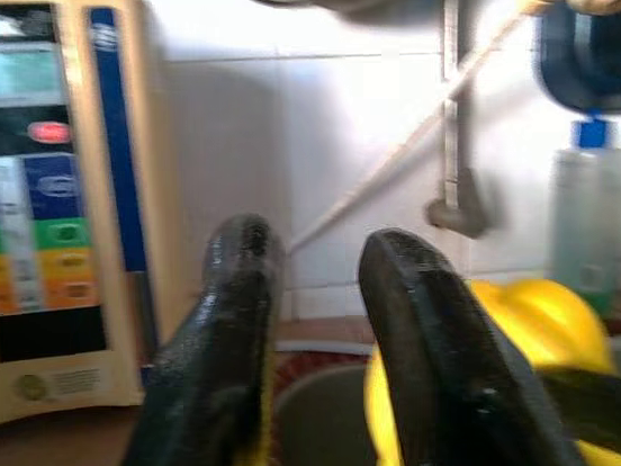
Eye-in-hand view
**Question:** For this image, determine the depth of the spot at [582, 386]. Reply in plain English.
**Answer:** Along the camera's viewing axis, the spot at [582, 386] is 13.9 centimeters out.

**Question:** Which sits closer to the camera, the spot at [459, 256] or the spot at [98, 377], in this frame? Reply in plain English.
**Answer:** Depth-wise, of the spot at [459, 256] and the spot at [98, 377], the nearer is the spot at [98, 377].

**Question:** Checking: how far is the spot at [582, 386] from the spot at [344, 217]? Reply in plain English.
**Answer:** The spot at [344, 217] lies at a distance from the spot at [582, 386] of about 35.4 centimeters.

